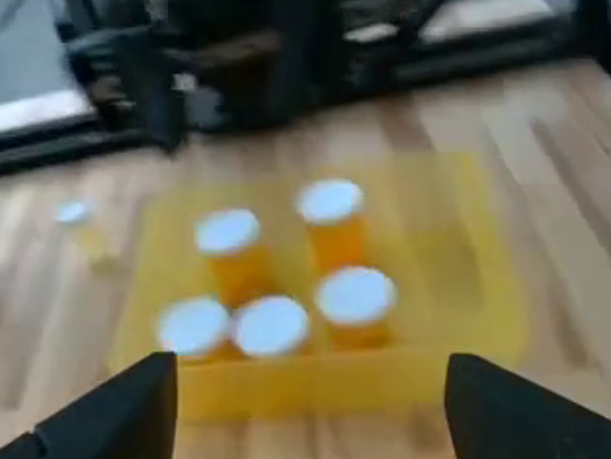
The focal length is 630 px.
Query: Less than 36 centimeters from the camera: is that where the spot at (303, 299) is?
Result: No.
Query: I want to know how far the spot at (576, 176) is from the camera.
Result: It's roughly 55.7 centimeters from the lens.
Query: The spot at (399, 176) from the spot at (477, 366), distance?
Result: It comes to 42.6 centimeters.
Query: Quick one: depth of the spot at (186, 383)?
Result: It's 38.9 centimeters away.
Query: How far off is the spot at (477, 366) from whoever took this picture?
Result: Roughly 10.0 centimeters from the viewpoint.
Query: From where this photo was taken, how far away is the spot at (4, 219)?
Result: I'd estimate 65.8 centimeters.
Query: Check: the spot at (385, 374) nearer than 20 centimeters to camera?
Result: No.
